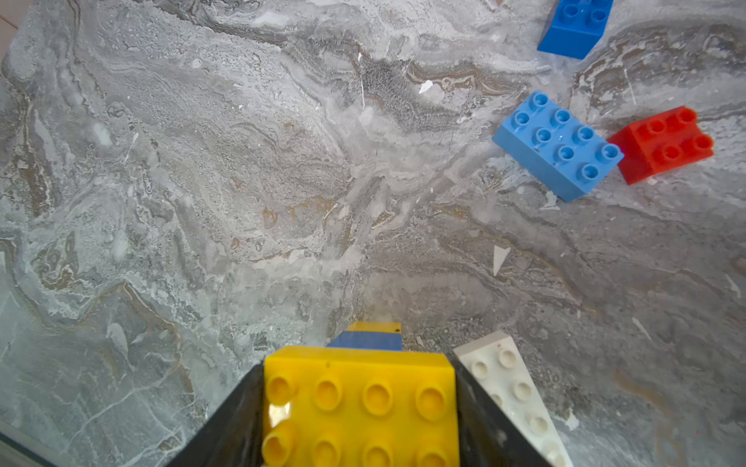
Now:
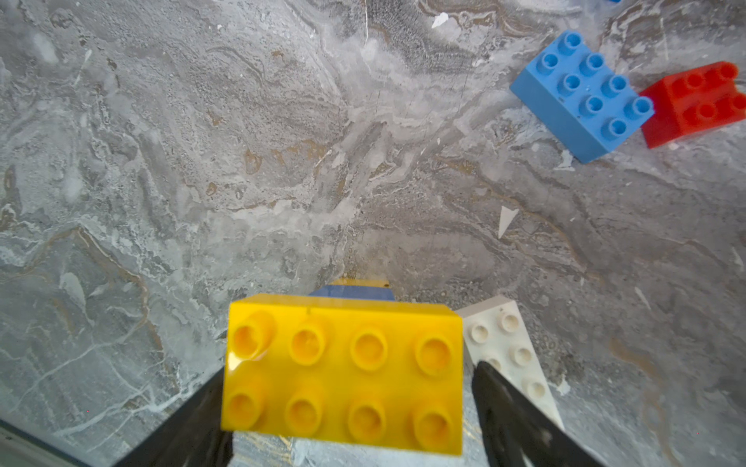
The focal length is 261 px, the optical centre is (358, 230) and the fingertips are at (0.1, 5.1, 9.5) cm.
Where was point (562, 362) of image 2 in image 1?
[567, 395]
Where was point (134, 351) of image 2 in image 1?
[168, 394]
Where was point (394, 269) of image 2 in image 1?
[399, 309]
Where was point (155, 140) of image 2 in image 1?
[188, 204]
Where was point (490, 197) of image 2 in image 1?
[482, 237]
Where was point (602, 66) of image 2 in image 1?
[569, 119]
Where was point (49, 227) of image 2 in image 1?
[100, 283]
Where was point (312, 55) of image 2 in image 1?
[318, 123]
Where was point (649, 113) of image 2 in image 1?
[618, 157]
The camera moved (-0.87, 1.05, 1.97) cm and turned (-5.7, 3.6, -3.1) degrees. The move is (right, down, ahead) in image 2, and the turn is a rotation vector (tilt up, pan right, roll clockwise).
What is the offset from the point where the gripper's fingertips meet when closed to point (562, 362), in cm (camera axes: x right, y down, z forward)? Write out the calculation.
In image 1: (567, 395)
Lens distortion: small
Without the rotation = (567, 395) rotated by (5.7, -3.6, 3.1) degrees = (523, 364)
Shift in x = 523 - 562 = -39 px
Pixels from centre = 523 - 358 = 165 px
Depth = (focal length × move right - pixels from centre × move ahead) / shift = (261 × (-0.87) - 165 × 1.97) / (-39) = (-227.07 - 325.05) / (-39) = -552.12 / (-39) = 14.2 cm
Right of the camera ≈ 11.1 cm
Down from the camera ≈ 6.7 cm
Offset = (right, down, depth) - fingertips = (11.1, 6.7, 14.2) - (0.1, 5.1, 9.5) = (11.0, 1.6, 4.7) cm
If I closed now, would that point be between the fingertips? no
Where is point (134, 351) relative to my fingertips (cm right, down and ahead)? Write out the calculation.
In image 1: (168, 394)
Lens distortion: small
Without the rotation = (168, 394) rotated by (5.7, -3.6, 3.1) degrees = (145, 356)
Shift in x = 145 - 134 = 11 px
Pixels from centre = 145 - 358 = -213 px
Depth = (focal length × move right - pixels from centre × move ahead) / shift = (261 × (-0.87) - (-213) × 1.97) / 11 = (-227.07 - (-419.61)) / 11 = 192.54 / 11 = 17.5 cm
Right of the camera ≈ -15.0 cm
Down from the camera ≈ 7.6 cm
Offset = (right, down, depth) - fingertips = (-15.0, 7.6, 17.5) - (0.1, 5.1, 9.5) = (-15.1, 2.5, 8.0) cm
If I closed now, would that point be between the fingertips? no
